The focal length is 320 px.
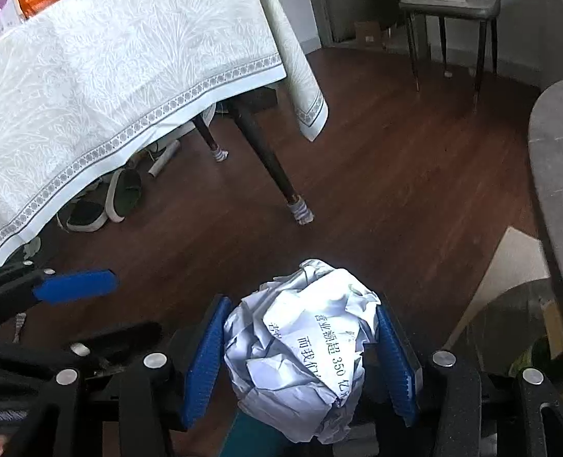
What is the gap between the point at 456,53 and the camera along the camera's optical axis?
135.1 cm

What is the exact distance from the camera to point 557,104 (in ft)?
0.53

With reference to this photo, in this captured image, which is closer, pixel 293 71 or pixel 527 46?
pixel 293 71

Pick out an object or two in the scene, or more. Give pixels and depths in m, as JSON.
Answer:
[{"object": "crumpled white printed paper ball", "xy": [300, 347], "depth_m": 0.092}, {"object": "dark green plastic waste bin", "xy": [249, 451], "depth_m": 0.322}]

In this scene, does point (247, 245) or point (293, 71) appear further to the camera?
point (247, 245)

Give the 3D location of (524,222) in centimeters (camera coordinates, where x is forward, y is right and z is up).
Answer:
(65.7, 64.1, 0.9)

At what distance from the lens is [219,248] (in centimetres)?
89.3

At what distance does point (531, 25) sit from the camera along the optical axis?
2.926ft

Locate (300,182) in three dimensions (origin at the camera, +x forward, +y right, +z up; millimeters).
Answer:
(1001, 59, 145)

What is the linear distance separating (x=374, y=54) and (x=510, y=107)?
98.5 cm

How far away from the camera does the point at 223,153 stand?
3.978ft

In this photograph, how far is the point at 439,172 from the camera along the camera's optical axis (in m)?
0.87

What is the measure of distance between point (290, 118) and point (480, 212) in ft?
2.97

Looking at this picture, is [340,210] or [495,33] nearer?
[340,210]

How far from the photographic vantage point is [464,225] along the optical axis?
71.7cm

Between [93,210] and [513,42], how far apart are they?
2.10 meters

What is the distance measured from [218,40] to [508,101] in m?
1.27

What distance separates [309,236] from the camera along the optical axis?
32.86 inches
